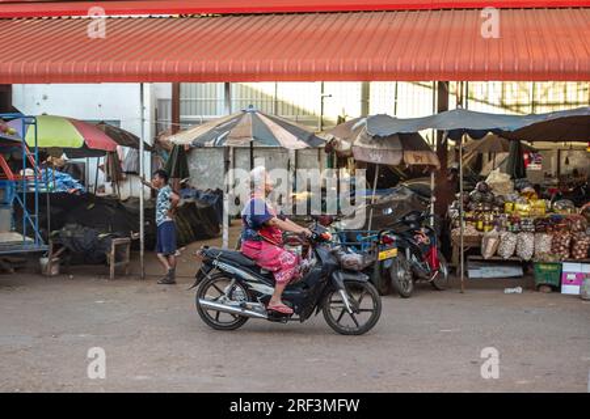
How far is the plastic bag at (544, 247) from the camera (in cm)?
1219.5
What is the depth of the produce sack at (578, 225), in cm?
1223.4
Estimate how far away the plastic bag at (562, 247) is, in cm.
1206.2
